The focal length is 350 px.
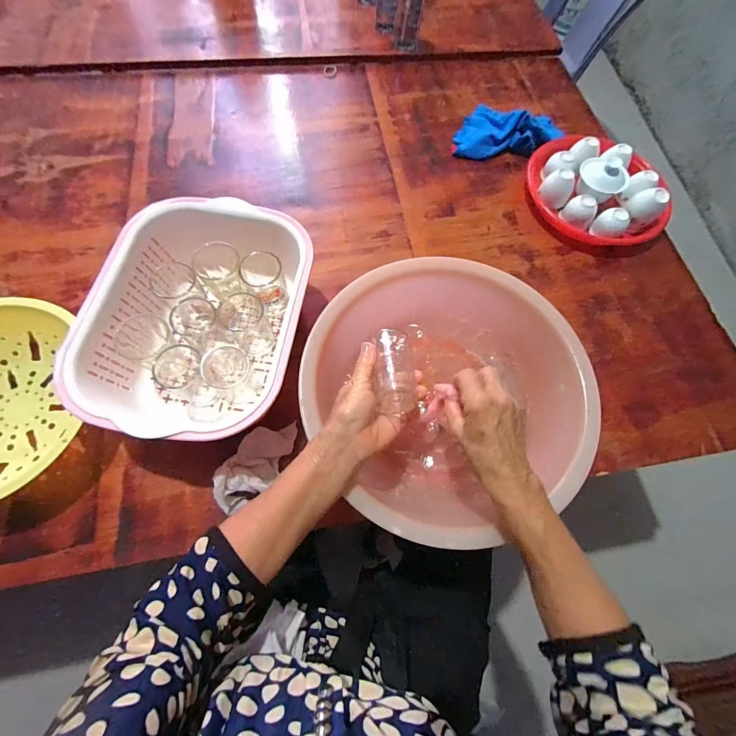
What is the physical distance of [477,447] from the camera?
31.8 cm

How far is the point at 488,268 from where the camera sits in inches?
17.57

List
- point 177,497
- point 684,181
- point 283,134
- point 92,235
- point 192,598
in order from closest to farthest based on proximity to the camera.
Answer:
point 192,598
point 177,497
point 92,235
point 283,134
point 684,181

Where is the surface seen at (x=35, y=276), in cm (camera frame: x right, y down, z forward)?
(-50.2, -13.9, 52.7)

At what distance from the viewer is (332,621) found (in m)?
0.406

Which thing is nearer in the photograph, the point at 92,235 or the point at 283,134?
the point at 92,235

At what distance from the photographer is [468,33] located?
0.807 meters

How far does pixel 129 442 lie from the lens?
452mm

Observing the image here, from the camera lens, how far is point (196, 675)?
0.248 meters

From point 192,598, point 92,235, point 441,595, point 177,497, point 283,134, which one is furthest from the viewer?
point 283,134

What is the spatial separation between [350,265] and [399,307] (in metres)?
0.132

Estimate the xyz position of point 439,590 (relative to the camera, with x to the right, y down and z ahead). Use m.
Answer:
(0.105, 0.325, 0.510)

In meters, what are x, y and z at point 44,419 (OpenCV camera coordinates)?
(-0.421, 0.067, 0.453)

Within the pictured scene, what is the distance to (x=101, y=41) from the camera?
72.7 cm

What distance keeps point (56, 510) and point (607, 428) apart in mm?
719

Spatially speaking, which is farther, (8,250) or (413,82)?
(413,82)

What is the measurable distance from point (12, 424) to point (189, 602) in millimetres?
387

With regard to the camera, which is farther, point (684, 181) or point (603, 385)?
point (684, 181)

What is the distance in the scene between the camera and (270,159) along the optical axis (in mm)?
651

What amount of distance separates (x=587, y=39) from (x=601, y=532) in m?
1.467

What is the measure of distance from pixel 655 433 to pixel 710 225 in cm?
135.8

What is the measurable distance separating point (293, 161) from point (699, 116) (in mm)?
1615

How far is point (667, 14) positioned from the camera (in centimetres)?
134.6
